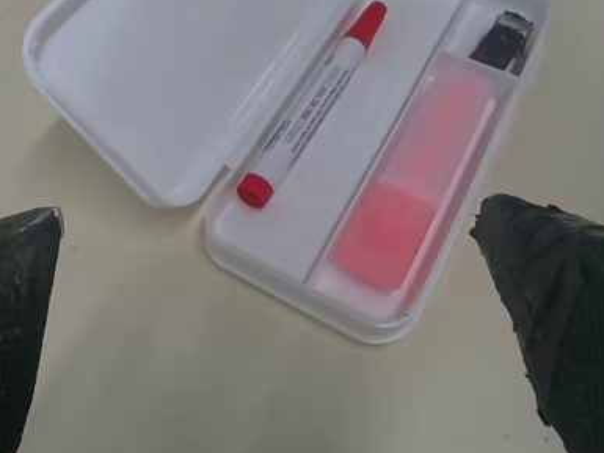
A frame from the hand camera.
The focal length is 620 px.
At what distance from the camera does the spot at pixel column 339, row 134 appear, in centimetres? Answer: 26.4 centimetres
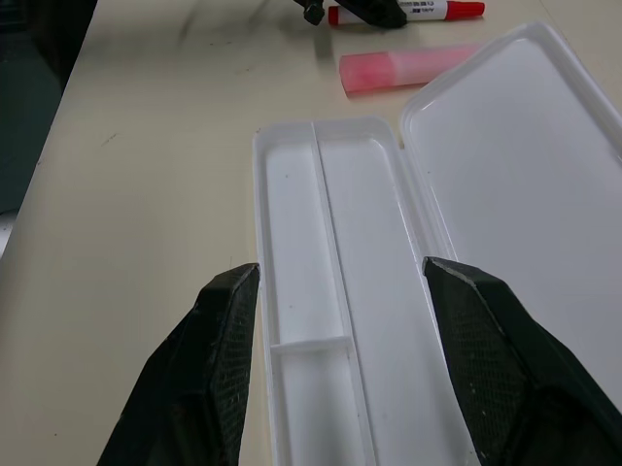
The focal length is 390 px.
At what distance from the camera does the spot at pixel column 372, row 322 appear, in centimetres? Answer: 18.1 centimetres
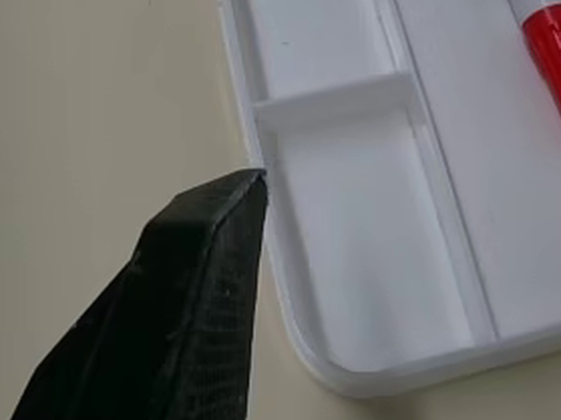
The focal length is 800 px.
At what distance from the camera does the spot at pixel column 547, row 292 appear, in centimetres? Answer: 16.6 centimetres
